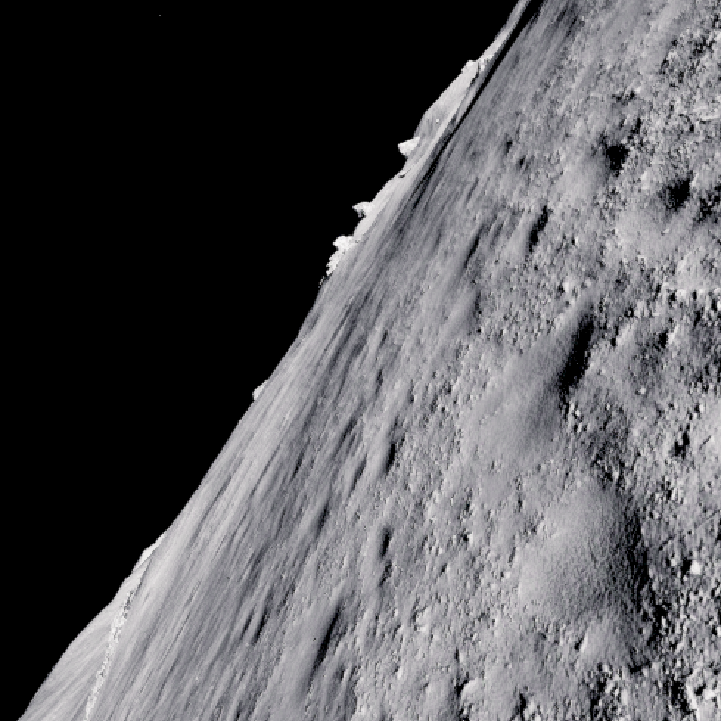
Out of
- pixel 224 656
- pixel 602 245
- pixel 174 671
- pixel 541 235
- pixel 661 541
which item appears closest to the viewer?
pixel 661 541

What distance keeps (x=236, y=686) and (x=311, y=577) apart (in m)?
2.59

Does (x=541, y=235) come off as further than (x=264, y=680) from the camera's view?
No

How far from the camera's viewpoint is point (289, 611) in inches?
268

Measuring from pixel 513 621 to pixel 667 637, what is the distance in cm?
103

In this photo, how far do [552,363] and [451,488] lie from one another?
1.47 m

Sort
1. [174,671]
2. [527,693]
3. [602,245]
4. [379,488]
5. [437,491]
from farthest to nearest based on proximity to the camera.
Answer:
[174,671], [379,488], [437,491], [602,245], [527,693]

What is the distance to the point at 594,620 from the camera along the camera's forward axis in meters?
2.41

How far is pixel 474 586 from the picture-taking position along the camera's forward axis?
3409 millimetres

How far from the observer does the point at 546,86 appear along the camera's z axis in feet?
26.7

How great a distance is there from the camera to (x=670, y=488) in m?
2.41

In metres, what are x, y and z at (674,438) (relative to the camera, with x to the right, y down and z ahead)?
(1.71, 0.43, 2.54)

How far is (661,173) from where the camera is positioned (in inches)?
153

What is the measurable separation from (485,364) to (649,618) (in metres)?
3.12

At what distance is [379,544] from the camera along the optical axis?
5.19 m

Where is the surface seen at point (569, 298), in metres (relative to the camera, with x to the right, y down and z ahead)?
(1.84, -0.53, 4.20)

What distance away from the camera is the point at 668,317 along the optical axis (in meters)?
3.03

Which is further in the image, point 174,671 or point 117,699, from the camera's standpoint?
point 117,699

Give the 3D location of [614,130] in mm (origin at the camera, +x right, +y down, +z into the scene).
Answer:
(2614, -2351, 5028)

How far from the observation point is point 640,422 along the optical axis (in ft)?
9.19

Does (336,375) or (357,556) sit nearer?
(357,556)

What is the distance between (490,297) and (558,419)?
2.64 meters

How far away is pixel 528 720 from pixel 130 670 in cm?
2894
